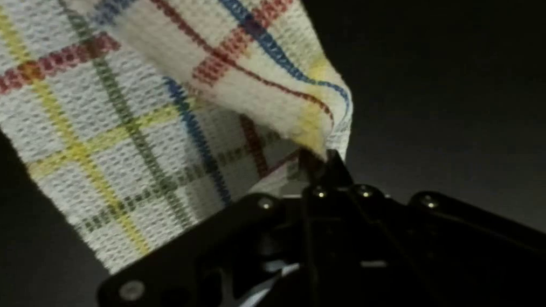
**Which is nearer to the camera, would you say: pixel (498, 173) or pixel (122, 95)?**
Pixel (122, 95) is closest.

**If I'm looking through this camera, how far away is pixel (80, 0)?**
It's 14.7 cm away.

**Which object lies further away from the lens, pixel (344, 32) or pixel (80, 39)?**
I think pixel (344, 32).

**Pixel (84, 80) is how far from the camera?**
16.0 cm or so.

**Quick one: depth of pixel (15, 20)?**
Somewhere near 14.6 cm.

